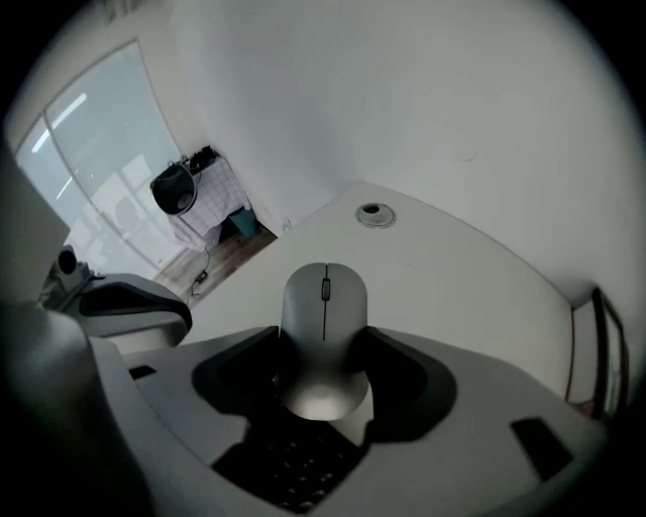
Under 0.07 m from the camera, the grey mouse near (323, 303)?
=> No.
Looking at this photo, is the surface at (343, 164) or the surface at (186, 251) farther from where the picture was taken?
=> The surface at (186, 251).
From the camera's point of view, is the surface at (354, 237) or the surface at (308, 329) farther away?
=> The surface at (354, 237).
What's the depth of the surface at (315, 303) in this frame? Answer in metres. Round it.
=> About 0.10 m.
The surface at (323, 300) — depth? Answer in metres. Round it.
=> About 0.10 m.
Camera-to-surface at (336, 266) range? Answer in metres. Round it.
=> About 0.11 m.
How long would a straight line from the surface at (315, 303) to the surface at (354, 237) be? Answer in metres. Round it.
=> About 0.14 m.
